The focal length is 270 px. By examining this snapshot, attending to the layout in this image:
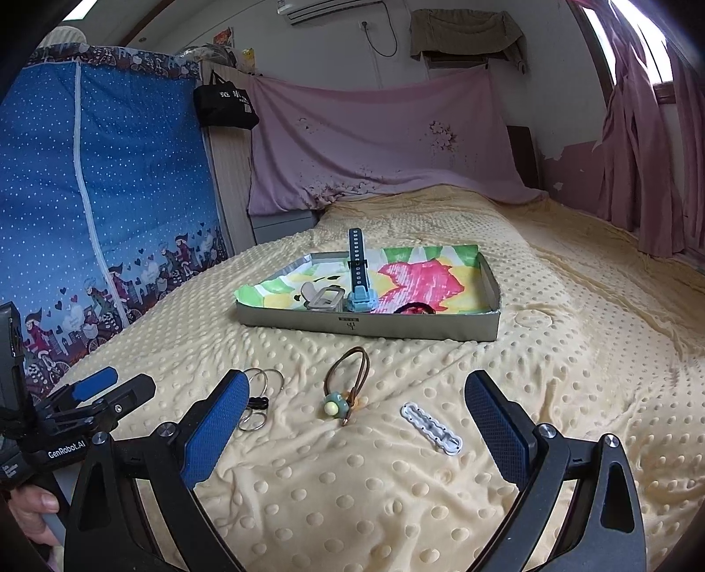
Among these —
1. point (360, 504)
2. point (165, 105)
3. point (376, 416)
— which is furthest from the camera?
point (165, 105)

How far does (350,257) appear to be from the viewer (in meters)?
0.34

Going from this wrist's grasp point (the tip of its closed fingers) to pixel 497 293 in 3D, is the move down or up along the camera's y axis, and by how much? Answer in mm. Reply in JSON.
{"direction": "up", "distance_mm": 40}

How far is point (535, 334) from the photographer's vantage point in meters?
0.24

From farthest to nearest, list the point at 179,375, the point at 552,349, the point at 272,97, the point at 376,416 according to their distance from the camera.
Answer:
the point at 272,97, the point at 179,375, the point at 552,349, the point at 376,416

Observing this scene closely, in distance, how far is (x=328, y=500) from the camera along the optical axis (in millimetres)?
130

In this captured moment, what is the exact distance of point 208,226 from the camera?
1.13 meters

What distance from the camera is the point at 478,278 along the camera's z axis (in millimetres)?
399

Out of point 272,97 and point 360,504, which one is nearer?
point 360,504

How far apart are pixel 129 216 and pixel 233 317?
31.18 inches

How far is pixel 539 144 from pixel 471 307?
1.75 meters

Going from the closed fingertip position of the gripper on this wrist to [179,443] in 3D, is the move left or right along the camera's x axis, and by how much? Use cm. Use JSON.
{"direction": "left", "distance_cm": 5.1}

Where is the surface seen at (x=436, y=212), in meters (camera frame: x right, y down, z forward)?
(0.324, -0.333, 1.002)

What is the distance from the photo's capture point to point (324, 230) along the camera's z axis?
94.8 cm

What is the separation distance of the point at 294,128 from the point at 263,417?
1.82 m

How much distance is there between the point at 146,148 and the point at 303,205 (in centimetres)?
90.1

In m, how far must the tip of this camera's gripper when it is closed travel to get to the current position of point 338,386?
0.11

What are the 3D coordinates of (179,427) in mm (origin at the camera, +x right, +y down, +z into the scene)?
(-54, 41, 65)

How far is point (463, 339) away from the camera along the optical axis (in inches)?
10.36

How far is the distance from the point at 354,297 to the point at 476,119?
5.586 ft

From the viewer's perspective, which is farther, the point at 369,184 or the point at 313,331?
the point at 369,184

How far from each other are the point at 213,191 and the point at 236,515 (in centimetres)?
139.2

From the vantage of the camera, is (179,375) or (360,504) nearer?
(360,504)

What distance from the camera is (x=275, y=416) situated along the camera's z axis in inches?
8.24

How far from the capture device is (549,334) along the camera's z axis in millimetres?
236

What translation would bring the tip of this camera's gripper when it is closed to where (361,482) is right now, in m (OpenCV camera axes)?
(0.003, 0.078, 0.010)

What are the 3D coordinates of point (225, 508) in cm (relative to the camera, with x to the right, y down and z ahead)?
(-8.6, 14.3, 12.5)
